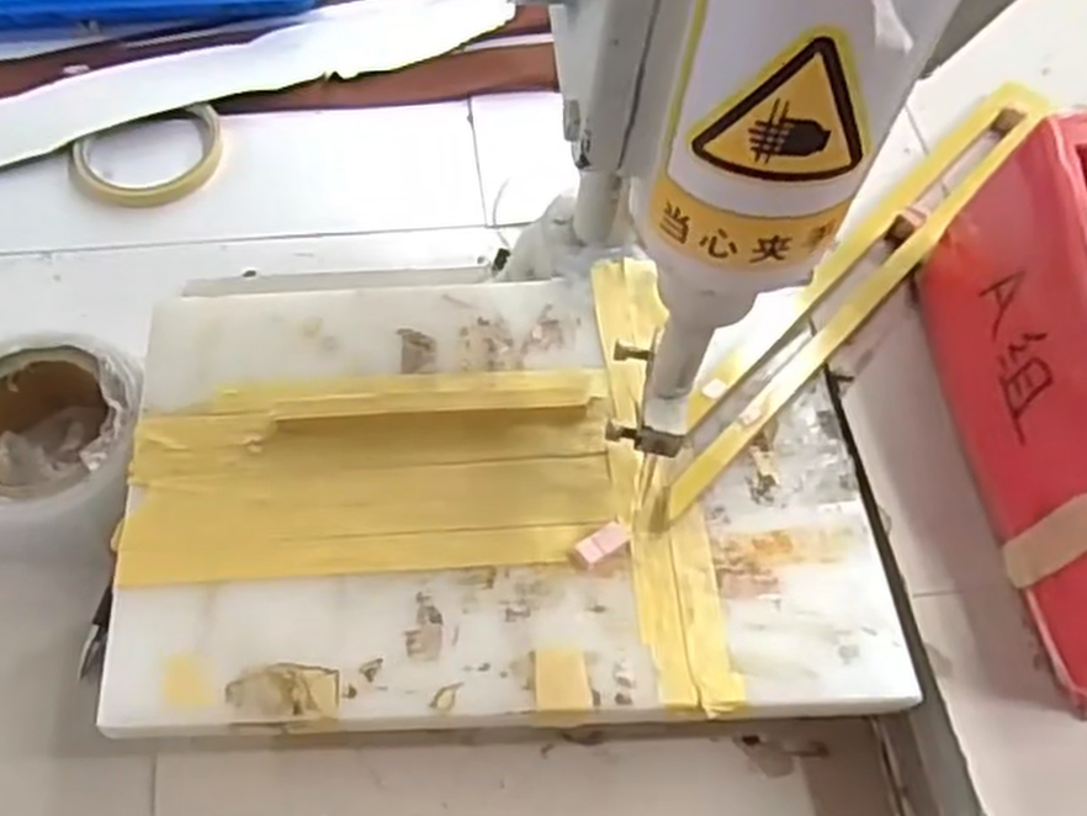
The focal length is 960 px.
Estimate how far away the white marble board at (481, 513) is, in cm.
39.5
